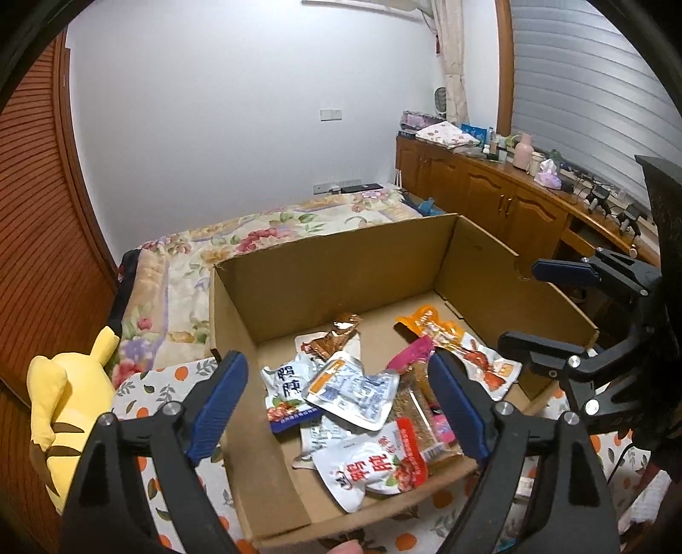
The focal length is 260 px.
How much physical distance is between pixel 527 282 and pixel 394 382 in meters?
0.177

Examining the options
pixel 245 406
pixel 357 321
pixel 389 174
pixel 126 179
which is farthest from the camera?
pixel 389 174

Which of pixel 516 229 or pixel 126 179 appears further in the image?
pixel 126 179

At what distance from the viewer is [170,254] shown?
0.927 meters

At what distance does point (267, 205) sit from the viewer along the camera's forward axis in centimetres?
193.2

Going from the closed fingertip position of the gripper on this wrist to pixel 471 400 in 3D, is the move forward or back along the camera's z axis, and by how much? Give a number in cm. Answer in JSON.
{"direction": "back", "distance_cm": 5.7}

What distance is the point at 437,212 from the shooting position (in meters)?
1.752

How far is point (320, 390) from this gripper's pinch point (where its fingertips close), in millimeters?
124

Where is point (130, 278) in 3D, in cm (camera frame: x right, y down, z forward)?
(-74.0, -1.6, 71.4)

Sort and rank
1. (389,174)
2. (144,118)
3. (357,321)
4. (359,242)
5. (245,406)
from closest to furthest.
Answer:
(245,406), (359,242), (357,321), (144,118), (389,174)

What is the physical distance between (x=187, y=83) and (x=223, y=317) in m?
1.838

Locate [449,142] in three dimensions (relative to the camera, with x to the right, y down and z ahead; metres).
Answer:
(0.733, -0.929, 1.443)

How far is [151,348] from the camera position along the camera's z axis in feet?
1.737

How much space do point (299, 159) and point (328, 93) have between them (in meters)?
0.568

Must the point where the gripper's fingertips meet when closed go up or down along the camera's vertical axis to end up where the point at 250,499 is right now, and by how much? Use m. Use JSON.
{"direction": "down", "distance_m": 0.075}

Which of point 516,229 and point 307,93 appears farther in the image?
point 307,93

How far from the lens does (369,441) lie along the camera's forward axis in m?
0.197

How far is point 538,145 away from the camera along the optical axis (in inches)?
46.61

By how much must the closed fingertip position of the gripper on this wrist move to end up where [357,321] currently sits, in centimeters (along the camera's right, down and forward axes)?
(2.3, 1.1, 18.3)

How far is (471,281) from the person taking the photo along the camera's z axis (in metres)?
0.307

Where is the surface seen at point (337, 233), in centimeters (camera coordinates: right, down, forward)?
(-0.1, -5.1, 26.9)

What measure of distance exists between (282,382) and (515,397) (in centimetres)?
26.1

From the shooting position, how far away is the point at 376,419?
0.205 metres

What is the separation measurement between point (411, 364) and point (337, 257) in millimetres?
138

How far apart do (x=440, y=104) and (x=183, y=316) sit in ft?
7.791

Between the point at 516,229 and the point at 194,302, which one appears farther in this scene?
the point at 516,229

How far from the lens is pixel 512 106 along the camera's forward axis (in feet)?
4.007
